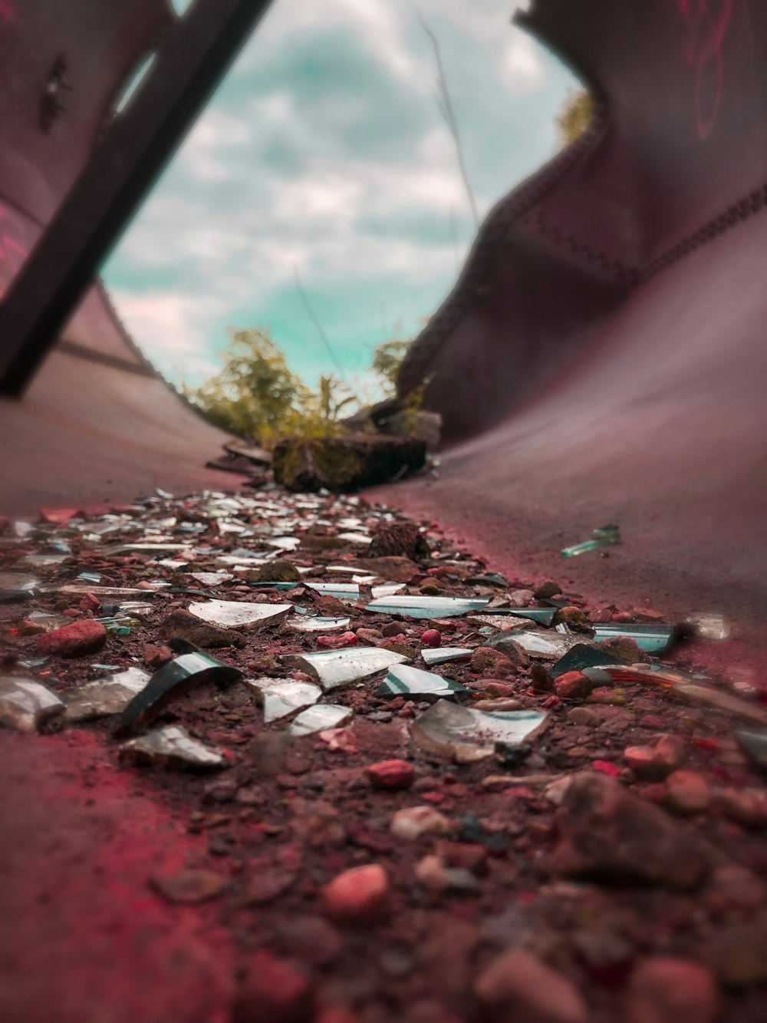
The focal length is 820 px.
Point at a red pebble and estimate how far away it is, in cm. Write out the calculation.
Pixel: (74, 639)
Edges: (37, 645), (106, 633)
Span in the image = sqrt((106 - 37)^2 + (645 - 633)^2) = 70 px
Physical span ≈ 3.5 cm
Depth = focal length * physical span / span in the image = 820 * 3.5 / 70 = 41.0 cm
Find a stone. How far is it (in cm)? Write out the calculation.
Pixel: (624, 839)
Edges: (558, 810), (706, 874)
Span in the image = sqrt((706 - 558)^2 + (874 - 810)^2) = 161 px
Physical span ≈ 4.8 cm
Depth = focal length * physical span / span in the image = 820 * 4.8 / 161 = 24.4 cm
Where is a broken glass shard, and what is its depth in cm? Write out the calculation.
Pixel: (472, 730)
Edges: (410, 734), (545, 725)
Span in the image = sqrt((545 - 410)^2 + (734 - 725)^2) = 135 px
Physical span ≈ 5.7 cm
Depth = focal length * physical span / span in the image = 820 * 5.7 / 135 = 34.6 cm
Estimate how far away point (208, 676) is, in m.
0.380
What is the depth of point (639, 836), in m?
0.246
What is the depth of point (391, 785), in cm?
30.3
